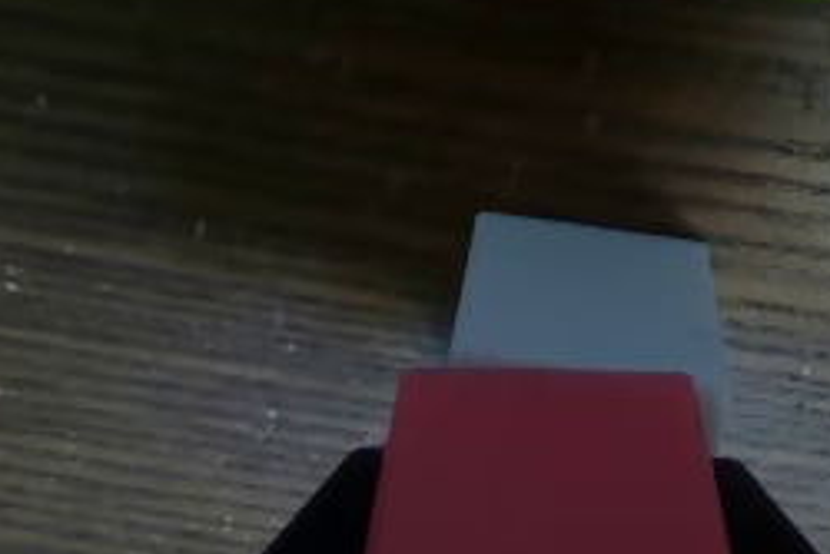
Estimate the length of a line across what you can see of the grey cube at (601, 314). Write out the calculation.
Actual span ≈ 2.7 cm
Endpoints: (464, 280), (725, 345)
Span in pixels = sqrt((725 - 464)^2 + (345 - 280)^2) = 269 px
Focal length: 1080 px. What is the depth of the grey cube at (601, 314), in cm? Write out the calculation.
Distance = focal length * actual span / span in pixels = 1080 * 2.7 / 269 = 10.8 cm
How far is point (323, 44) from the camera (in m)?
0.114
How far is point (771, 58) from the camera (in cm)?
11.2
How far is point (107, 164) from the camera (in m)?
0.121
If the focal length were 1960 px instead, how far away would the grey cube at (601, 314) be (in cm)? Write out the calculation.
Distance = focal length * actual span / span in pixels = 1960 * 2.7 / 269 = 19.7 cm
